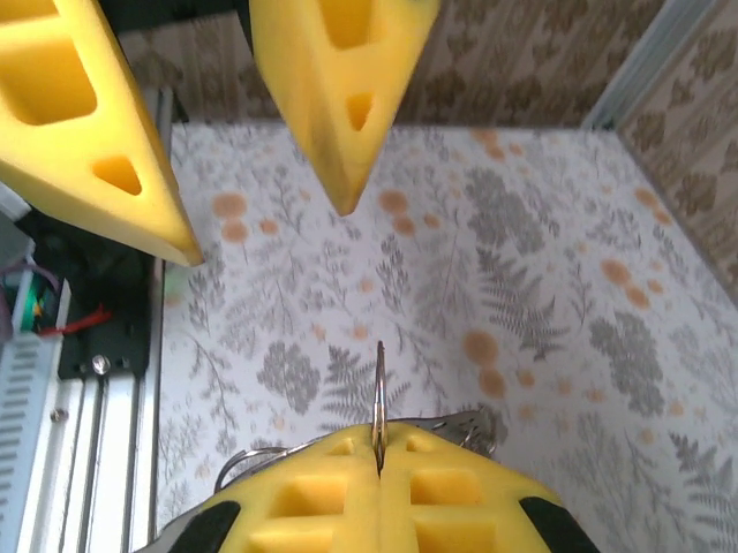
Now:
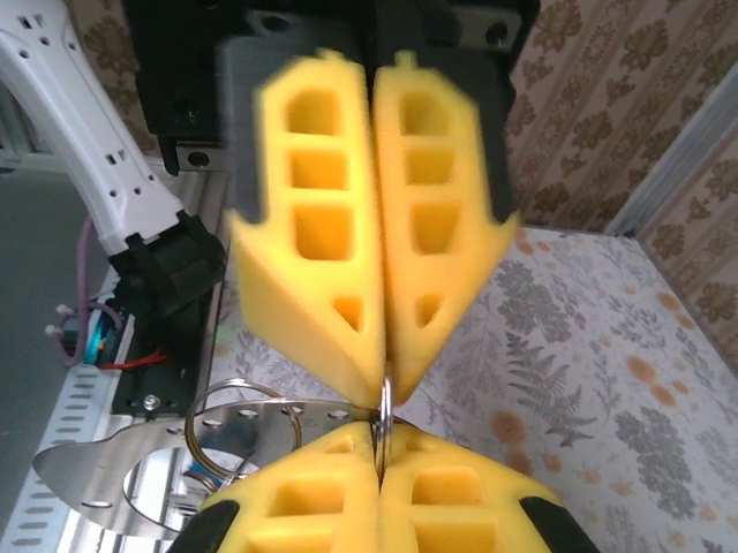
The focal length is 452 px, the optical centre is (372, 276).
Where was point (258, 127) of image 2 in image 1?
out of view
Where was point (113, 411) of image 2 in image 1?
[61, 379]
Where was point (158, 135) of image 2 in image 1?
moved
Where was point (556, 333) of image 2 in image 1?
[529, 244]
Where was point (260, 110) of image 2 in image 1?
out of view
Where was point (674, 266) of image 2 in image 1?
[653, 159]
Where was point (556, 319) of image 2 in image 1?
[529, 229]
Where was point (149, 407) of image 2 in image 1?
[99, 371]
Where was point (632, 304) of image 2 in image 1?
[608, 204]
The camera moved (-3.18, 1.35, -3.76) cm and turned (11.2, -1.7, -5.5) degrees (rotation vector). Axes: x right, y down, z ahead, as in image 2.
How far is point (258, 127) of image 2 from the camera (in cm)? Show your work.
Same point in image 1: out of view, so can't triangulate
Estimated depth ≈ 8.0 cm
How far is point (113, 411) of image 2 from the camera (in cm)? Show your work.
Same point in image 1: (61, 379)
Lens distortion: small
Without the rotation = (61, 379) rotated by (-11.2, 1.7, 5.5) degrees = (50, 442)
Disparity in x = 50 − 113 = -63 px
Pixels from centre = 50 − 372 = -322 px
Depth = (focal length × move right − pixels from centre × move ahead) ÷ disparity = (452 × (-3.18) − (-322) × (-3.76)) ÷ (-63) = (-1437.36 − 1210.72) ÷ (-63) = -2648.08 ÷ (-63) = 42.0 cm
